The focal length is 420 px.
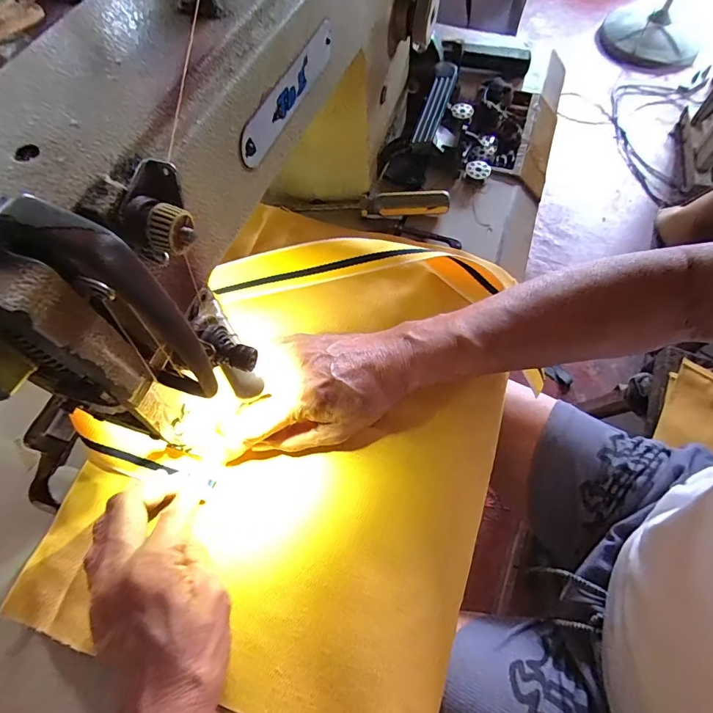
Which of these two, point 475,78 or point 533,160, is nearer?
point 533,160

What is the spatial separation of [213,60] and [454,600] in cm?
33.5

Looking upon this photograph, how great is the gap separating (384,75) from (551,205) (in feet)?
4.43

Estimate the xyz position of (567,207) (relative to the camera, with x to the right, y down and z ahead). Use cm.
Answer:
(74.8, -52.7, 149.4)

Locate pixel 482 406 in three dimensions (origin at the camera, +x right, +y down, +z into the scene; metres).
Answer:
(0.100, 0.040, 0.337)

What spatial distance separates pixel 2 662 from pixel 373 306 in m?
0.34

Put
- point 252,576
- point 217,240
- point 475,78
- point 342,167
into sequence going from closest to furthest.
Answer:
1. point 217,240
2. point 252,576
3. point 342,167
4. point 475,78

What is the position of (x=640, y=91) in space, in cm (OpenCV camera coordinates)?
(121.9, -113.7, 180.8)

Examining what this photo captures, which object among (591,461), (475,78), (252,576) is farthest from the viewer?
(475,78)

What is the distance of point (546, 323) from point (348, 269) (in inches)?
6.21

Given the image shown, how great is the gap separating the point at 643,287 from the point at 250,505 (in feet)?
1.03

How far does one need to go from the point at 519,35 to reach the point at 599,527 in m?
2.29

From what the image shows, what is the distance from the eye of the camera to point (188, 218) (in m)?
0.13

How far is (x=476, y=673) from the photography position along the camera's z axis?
0.39 metres

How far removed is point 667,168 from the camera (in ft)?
5.25

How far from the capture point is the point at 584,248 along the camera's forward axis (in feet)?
4.59

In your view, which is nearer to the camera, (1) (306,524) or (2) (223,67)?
(2) (223,67)

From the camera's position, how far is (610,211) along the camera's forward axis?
1.48 m

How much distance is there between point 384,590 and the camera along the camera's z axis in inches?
10.57

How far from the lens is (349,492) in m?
0.30

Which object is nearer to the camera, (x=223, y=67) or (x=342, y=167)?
(x=223, y=67)

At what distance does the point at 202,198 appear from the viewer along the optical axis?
0.564 feet

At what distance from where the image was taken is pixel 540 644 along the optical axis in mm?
416
